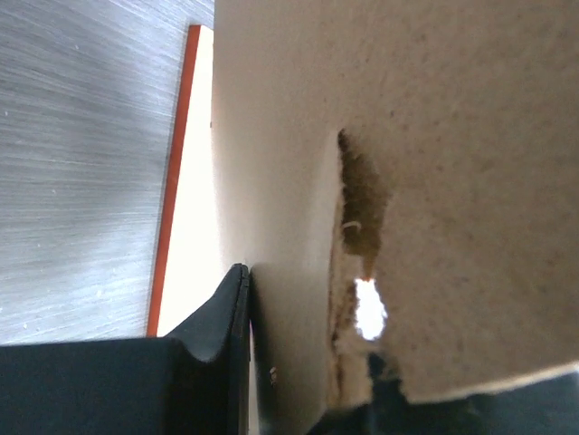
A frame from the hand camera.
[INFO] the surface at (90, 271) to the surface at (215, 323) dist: 15.2 in
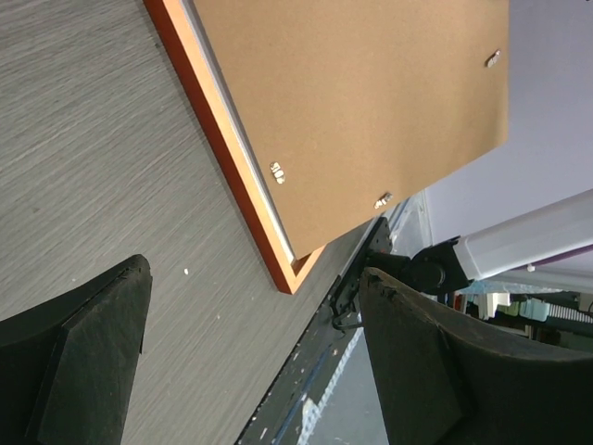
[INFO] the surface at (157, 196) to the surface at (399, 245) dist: 21.2 in
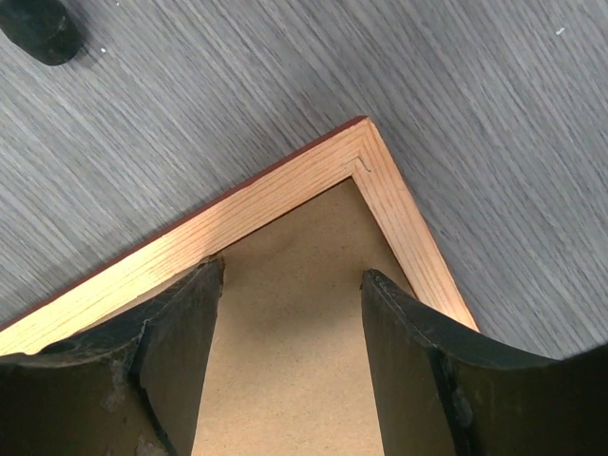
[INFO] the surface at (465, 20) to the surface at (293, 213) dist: 3.5 in
